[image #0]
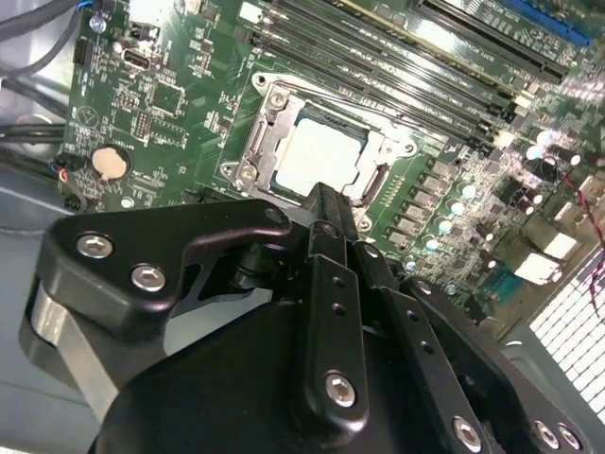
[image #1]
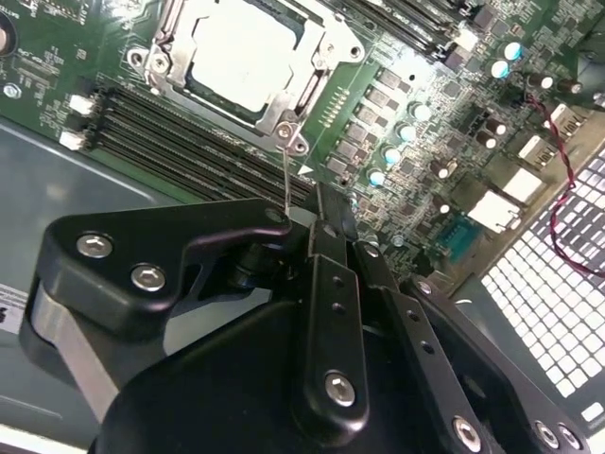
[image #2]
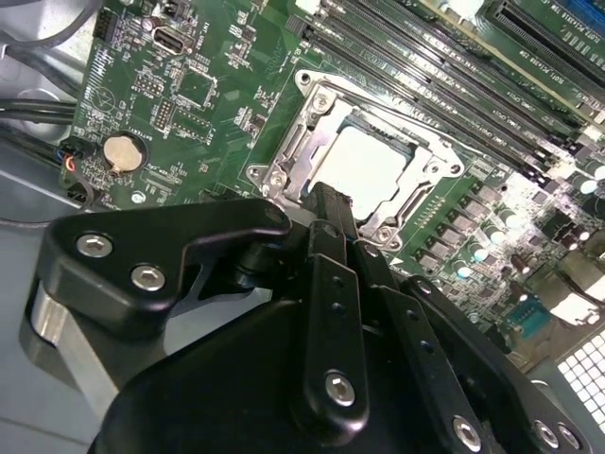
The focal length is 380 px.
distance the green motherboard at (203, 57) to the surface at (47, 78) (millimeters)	92
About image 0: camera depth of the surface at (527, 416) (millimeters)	80
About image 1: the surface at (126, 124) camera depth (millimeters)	203
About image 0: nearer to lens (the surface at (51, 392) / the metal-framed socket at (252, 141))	surface at (51, 392)
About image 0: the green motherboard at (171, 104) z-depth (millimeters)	215
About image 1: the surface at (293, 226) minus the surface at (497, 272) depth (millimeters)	-77
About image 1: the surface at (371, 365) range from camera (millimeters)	81
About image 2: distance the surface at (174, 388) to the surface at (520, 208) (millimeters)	221
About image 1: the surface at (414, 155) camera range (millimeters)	213
